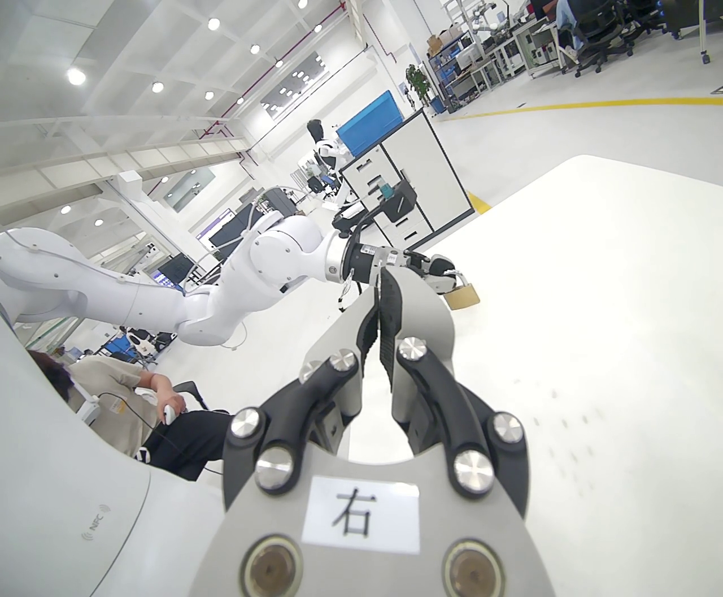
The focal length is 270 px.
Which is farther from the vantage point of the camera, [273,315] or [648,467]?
[273,315]

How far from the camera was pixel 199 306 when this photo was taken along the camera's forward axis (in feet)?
1.546

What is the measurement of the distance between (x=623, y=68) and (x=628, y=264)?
3.655 meters

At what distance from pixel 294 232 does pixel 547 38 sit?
212.24 inches

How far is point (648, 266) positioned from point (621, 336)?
0.332ft

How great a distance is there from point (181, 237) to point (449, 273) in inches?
226.98

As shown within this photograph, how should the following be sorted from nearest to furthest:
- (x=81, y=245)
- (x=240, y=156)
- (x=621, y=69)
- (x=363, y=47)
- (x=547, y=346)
1. (x=547, y=346)
2. (x=621, y=69)
3. (x=81, y=245)
4. (x=363, y=47)
5. (x=240, y=156)

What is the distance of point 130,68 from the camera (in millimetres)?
3309

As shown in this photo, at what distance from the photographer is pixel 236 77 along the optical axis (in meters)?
5.362

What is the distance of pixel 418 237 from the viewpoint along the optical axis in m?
2.338

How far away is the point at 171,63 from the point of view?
3.831 m

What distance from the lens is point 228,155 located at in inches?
243.84

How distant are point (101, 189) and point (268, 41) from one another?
164.42 inches

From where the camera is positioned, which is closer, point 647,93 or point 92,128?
point 647,93

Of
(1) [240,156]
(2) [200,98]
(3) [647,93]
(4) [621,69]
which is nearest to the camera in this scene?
(3) [647,93]

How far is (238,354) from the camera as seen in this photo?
3.398 m

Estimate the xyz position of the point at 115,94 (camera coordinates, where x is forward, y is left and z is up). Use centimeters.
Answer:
(353.5, 375.4, 277.5)

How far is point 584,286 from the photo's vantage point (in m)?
0.332

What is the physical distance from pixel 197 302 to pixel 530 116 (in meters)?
3.911

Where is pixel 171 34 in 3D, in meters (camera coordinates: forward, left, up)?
(3.346, 2.752, 3.451)

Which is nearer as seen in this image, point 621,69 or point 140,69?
point 621,69

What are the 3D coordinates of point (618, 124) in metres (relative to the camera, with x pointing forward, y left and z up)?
(1.803, -1.790, 1.131)

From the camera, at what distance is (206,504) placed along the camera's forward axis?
0.371 meters
